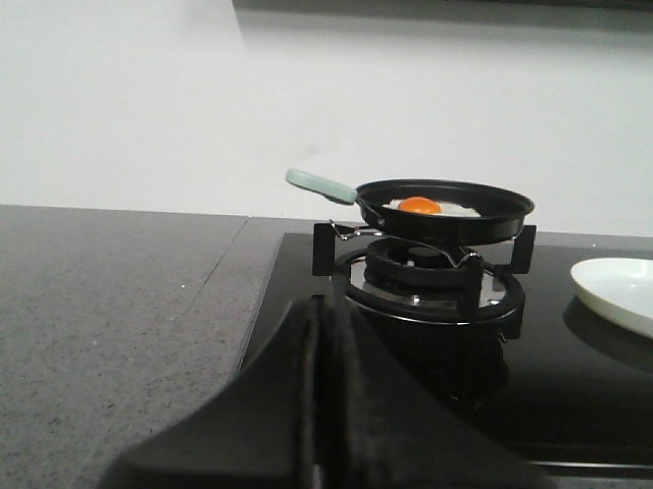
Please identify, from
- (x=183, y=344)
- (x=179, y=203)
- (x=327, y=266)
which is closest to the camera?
(x=183, y=344)

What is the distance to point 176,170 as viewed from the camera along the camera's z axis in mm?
724

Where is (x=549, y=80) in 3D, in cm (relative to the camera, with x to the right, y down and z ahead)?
(30.8, -19.6, 70.0)

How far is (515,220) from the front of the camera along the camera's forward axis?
1.351 ft

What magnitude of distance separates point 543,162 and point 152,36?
0.57 metres

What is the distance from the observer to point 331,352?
0.10 metres

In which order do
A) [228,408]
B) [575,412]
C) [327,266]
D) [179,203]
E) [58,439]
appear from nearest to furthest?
[228,408] → [58,439] → [575,412] → [327,266] → [179,203]

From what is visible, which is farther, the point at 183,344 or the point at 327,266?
the point at 327,266

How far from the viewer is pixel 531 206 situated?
440 millimetres

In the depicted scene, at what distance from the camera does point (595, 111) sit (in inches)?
27.99

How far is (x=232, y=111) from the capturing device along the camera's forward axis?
703 millimetres

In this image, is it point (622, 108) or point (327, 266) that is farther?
point (622, 108)

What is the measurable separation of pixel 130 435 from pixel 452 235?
0.864ft

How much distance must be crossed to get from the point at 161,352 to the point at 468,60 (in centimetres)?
55.8

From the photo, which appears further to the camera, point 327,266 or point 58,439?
point 327,266

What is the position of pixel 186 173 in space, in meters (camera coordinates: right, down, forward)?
(-0.204, -0.070, 0.725)

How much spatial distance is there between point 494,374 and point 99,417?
24.2cm

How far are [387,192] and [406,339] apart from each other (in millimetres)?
198

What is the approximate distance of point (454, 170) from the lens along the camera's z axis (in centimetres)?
72.9

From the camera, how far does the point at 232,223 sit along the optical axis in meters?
0.70

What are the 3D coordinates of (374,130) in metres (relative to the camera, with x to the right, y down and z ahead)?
(0.068, -0.130, 0.713)

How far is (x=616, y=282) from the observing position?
1.615ft

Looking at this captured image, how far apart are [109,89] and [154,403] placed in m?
0.53
